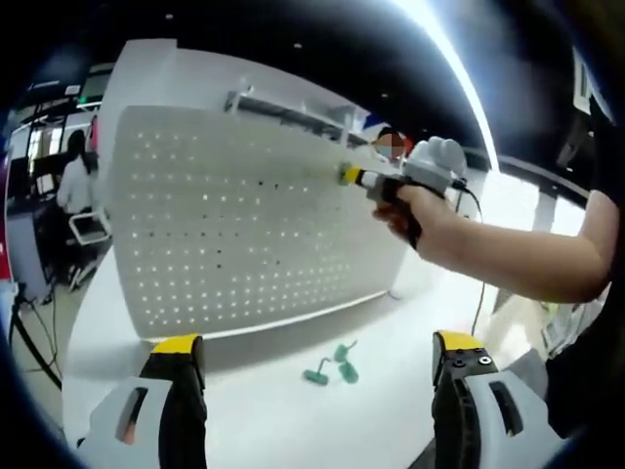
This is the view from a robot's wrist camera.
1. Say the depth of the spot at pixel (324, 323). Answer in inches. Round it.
approx. 18 inches
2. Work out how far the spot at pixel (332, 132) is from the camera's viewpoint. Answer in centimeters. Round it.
approx. 291 centimeters
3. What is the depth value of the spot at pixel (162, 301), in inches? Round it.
approx. 10 inches
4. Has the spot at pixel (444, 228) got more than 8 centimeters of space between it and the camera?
yep
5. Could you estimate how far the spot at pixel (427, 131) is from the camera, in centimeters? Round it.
approx. 348 centimeters
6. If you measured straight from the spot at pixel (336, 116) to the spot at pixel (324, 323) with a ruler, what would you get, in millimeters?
approx. 3215 millimeters
